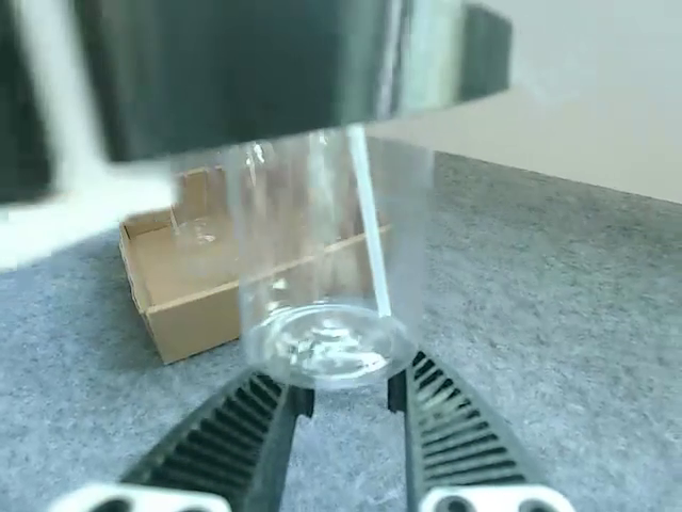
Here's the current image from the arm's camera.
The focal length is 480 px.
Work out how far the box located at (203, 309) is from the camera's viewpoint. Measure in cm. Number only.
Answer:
25.6
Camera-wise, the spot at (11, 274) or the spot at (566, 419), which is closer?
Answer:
spot at (566, 419)
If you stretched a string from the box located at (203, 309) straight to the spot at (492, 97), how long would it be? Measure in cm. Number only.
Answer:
31.7
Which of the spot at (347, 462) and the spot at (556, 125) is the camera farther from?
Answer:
spot at (556, 125)
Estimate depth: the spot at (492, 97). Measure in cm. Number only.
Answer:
43.0
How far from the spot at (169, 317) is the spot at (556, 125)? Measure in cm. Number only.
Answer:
34.7
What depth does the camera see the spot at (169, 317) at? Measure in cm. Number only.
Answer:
25.0
